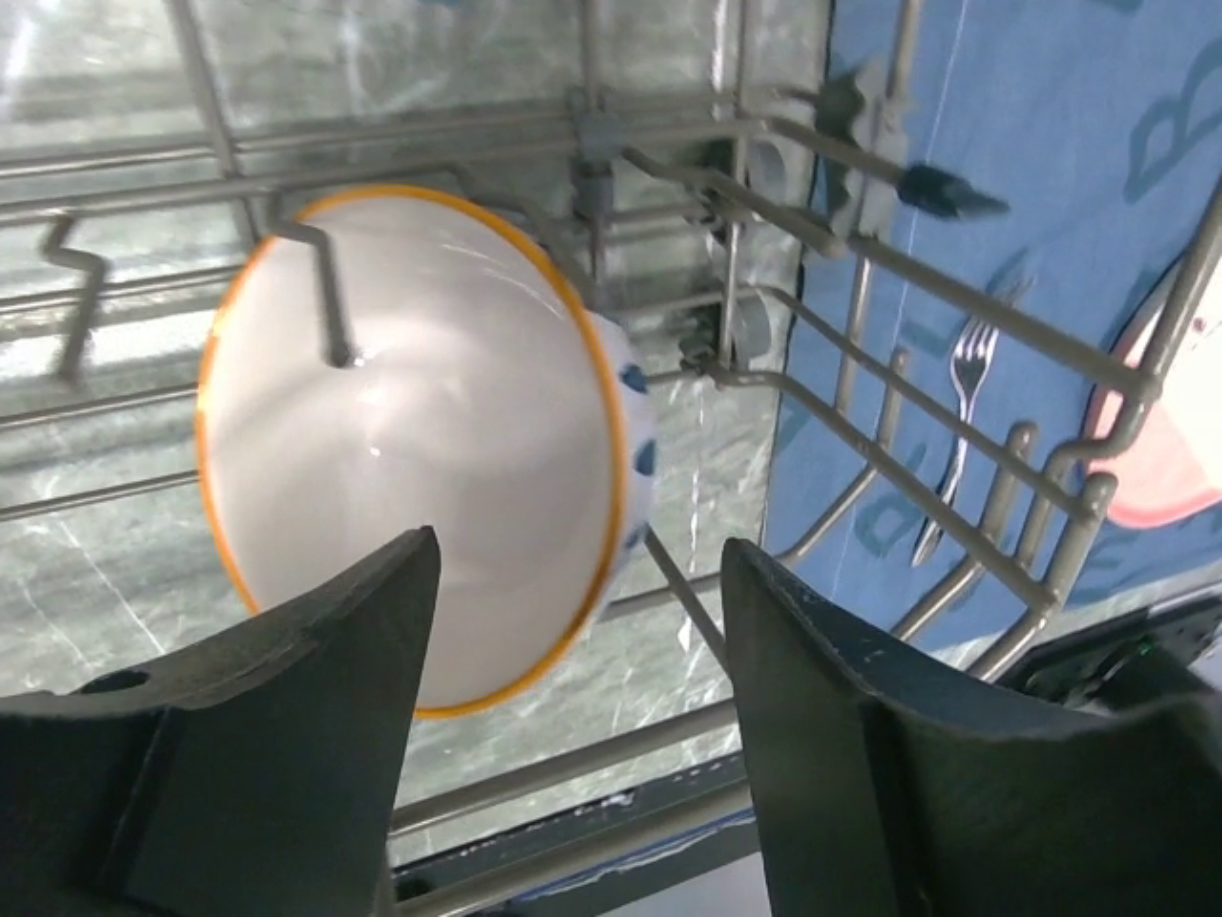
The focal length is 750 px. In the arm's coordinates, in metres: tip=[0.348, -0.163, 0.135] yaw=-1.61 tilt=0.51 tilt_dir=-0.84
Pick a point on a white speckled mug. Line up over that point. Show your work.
White speckled mug: at (319, 453)
Where the gripper would land: (578, 552)
Gap right in the image ≈ -0.046 m
Gap up in the image ≈ -0.003 m
Image right, in the arm's axes = (cos(yaw), sin(yaw)) = (cos(-1.61), sin(-1.61)) = (-0.039, -0.999)
Image up, in the arm's axes = (-sin(yaw), cos(yaw)) = (0.999, -0.039)
Move = gap right × image right + gap up × image up = -0.046 × (-0.039, -0.999) + (-0.003) × (0.999, -0.039) = (-0.001, 0.046) m
Goal = tip + move = (0.348, -0.163) + (-0.001, 0.046) = (0.347, -0.117) m
Distance to move = √((-0.001)² + 0.046²) = 0.046 m
Lined up to begin with (within 0.02 m)? 0.046 ≥ 0.02, so no
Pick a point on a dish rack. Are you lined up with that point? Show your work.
Dish rack: at (604, 138)
Where the gripper would land: (578, 552)
Gap right in the image ≈ 0.034 m
Gap up in the image ≈ 0.066 m
Image right, in the arm's axes = (cos(yaw), sin(yaw)) = (cos(-1.61), sin(-1.61)) = (-0.039, -0.999)
Image up, in the arm's axes = (-sin(yaw), cos(yaw)) = (0.999, -0.039)
Move = gap right × image right + gap up × image up = 0.034 × (-0.039, -0.999) + 0.066 × (0.999, -0.039) = (0.065, -0.037) m
Goal = tip + move = (0.348, -0.163) + (0.065, -0.037) = (0.413, -0.200) m
Distance to move = √(0.065² + (-0.037)²) = 0.075 m
Lined up (within 0.02 m)? 0.075 ≥ 0.02, so no
